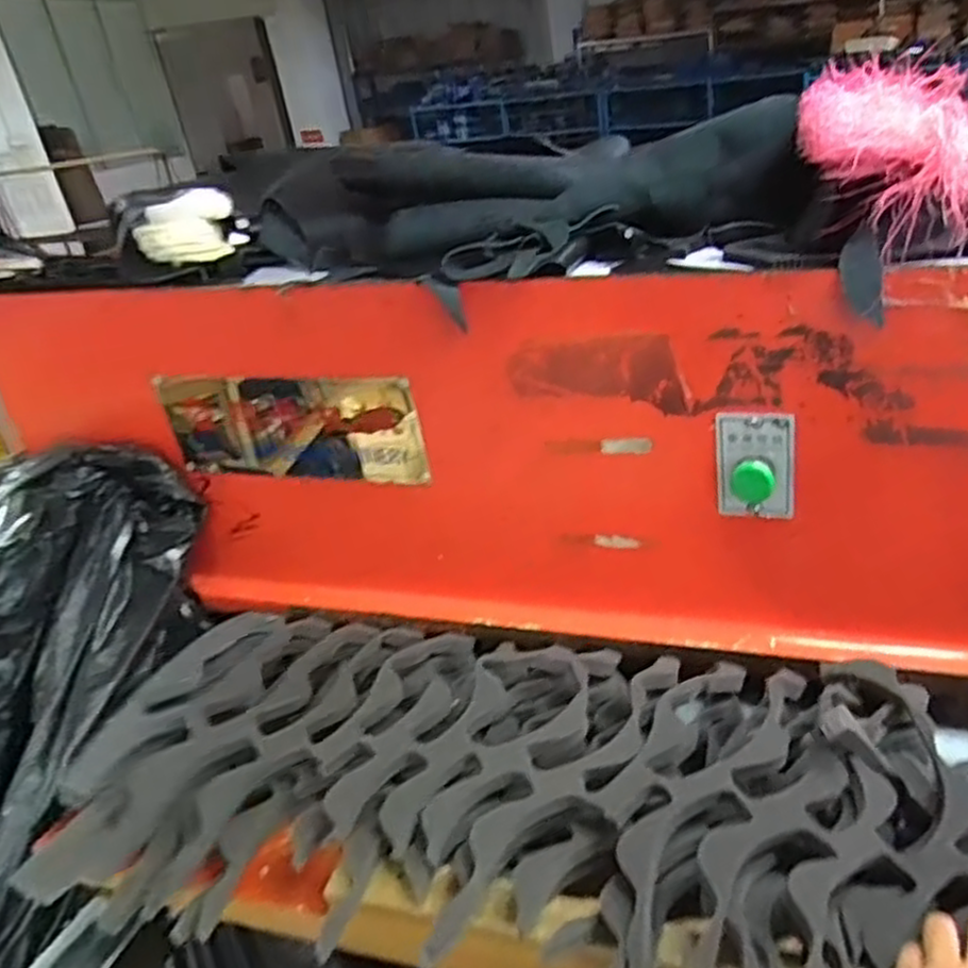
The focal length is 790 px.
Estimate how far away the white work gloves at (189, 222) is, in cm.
73.7
